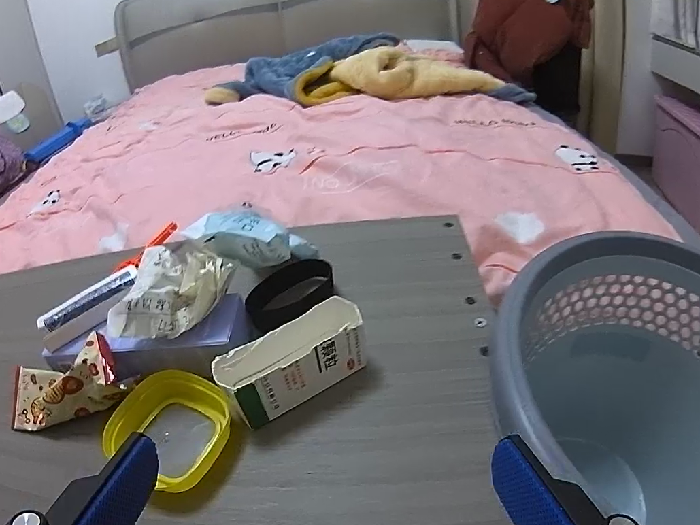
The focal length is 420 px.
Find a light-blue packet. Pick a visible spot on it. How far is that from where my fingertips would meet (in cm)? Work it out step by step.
Where the fingertips would meet: at (329, 435), depth ≈ 12.9 cm
Light-blue packet: at (246, 236), depth ≈ 24.9 cm
Forward = object depth - fingertip depth = 24.9 - 12.9 = 12.0 cm
Right of the fingertips ≈ -4.9 cm
Down from the fingertips ≈ -8.8 cm
Total distance = √(forward² + right² + down²) = √(12.0² + (-4.9)² + (-8.8)²) = 15.7 cm
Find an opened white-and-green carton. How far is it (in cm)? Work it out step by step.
Location: (290, 364)
Edges: (229, 397), (362, 326)
Size in the image = √((362 - 229)² + (397 - 326)²) = 151 px
True size ≈ 7.8 cm
Depth = focal length · true size / size in the image = 420 · 7.8 / 151 = 21.7 cm
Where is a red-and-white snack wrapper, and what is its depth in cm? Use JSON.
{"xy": [60, 391], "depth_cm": 21.9}
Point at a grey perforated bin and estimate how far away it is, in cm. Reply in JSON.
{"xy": [659, 395], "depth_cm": 30.6}
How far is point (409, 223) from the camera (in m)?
0.353
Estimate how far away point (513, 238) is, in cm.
46.3
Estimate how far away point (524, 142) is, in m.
0.675
